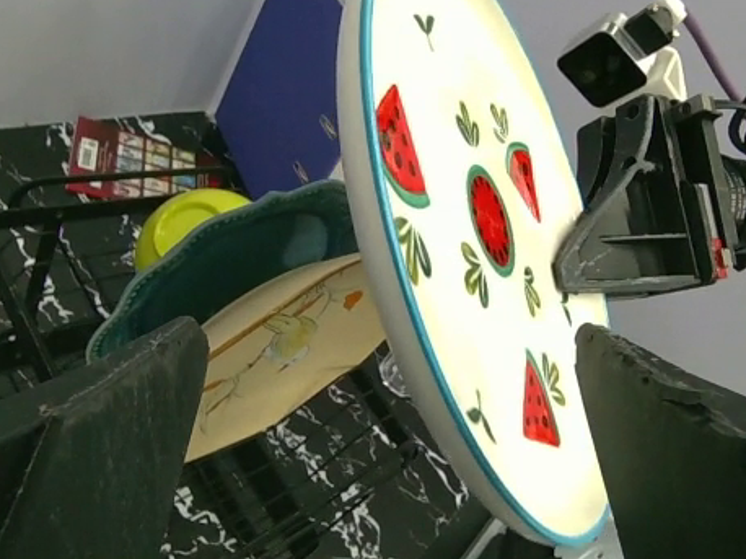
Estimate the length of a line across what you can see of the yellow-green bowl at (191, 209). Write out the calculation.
Real span ≈ 7.5 cm
Edge pixels: (135, 248), (224, 190)
Span in the image = √((224 − 135)² + (248 − 190)²) = 106 px
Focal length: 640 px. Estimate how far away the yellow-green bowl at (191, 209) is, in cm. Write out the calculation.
Distance from the camera = focal length × real span ÷ span in the image = 640 × 7.5 ÷ 106 = 45.3 cm
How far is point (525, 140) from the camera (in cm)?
28.4
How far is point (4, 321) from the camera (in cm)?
61.0
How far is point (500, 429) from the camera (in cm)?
18.4
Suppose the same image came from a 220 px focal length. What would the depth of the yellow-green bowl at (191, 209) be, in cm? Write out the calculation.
Distance from the camera = focal length × real span ÷ span in the image = 220 × 7.5 ÷ 106 = 15.6 cm
